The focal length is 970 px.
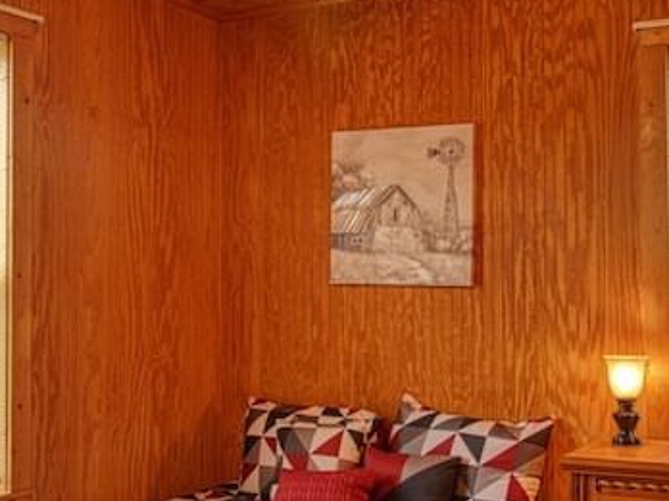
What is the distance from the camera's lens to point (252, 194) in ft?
13.7

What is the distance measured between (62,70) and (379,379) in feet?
5.44

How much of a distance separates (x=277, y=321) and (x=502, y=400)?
3.40 feet

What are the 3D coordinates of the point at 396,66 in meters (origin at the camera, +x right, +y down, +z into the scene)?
(0.25, -0.74, 3.88)

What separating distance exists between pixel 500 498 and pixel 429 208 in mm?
1139

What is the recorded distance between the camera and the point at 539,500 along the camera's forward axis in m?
3.49

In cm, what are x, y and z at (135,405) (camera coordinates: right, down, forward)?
(-76, 60, 374)

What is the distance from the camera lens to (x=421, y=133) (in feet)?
12.4

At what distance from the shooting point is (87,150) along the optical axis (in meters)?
3.57

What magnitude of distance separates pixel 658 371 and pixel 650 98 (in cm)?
96

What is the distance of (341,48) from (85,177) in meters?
1.18

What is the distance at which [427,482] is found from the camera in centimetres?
331

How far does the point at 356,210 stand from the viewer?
12.8 feet

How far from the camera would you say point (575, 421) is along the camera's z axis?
346 cm

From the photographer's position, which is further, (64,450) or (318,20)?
(318,20)

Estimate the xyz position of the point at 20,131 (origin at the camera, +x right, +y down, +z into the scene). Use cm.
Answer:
(-104, -39, 327)

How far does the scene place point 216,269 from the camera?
13.7ft

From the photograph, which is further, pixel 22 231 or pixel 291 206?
pixel 291 206

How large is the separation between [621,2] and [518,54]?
418 mm

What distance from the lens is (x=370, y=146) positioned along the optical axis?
12.8 feet
